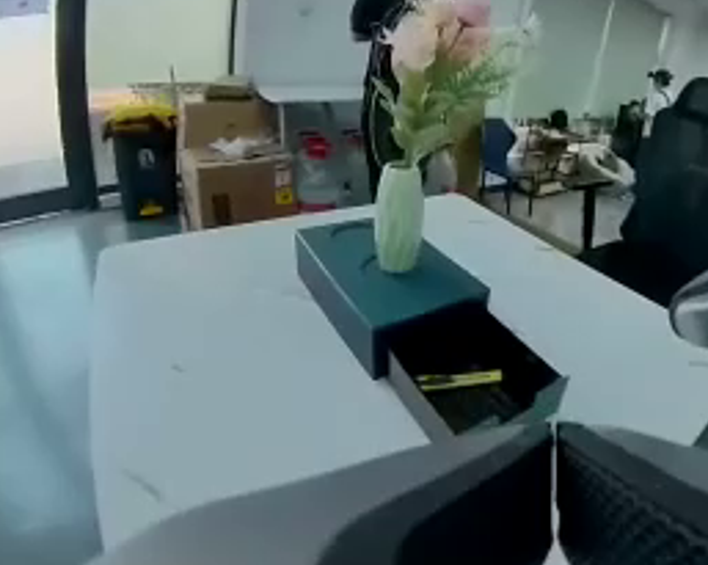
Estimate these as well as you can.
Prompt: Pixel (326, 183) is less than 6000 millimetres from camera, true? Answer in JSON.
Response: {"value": true}

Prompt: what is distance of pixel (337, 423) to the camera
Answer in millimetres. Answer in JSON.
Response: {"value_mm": 416}

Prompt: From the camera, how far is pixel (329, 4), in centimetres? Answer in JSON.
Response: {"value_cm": 251.6}

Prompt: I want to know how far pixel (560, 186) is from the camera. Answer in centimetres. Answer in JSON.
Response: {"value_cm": 381.4}

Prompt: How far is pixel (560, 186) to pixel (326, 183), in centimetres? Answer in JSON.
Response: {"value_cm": 270.0}

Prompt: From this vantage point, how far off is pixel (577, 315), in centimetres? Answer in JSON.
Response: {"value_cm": 52.9}

